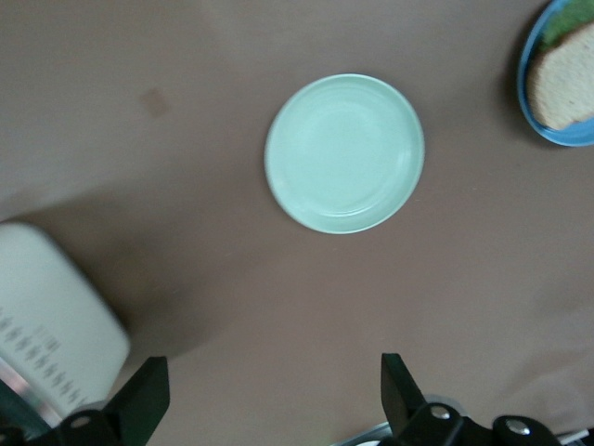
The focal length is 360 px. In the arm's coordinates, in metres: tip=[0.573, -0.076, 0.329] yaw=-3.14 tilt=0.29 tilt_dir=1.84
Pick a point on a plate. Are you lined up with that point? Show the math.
Plate: at (345, 150)
Going straight down, the gripper lands at: (270, 186)
Gap right in the picture: about 0.098 m
Gap up in the picture: about 0.040 m
Picture right, in the arm's axes = (cos(yaw), sin(yaw)) = (cos(-3.14), sin(-3.14)) = (-1.000, -0.002)
Picture up, in the arm's axes = (-sin(yaw), cos(yaw)) = (0.002, -1.000)
Move = gap right * picture right + gap up * picture up = 0.098 * (-1.000, -0.002) + 0.040 * (0.002, -1.000) = (-0.098, -0.040) m
Target = tip + move = (0.573, -0.076) + (-0.098, -0.040) = (0.475, -0.116) m
Distance to move = sqrt((-0.098)^2 + (-0.040)^2) = 0.106 m
Lined up (within 0.02 m)? 0.106 >= 0.02, so no
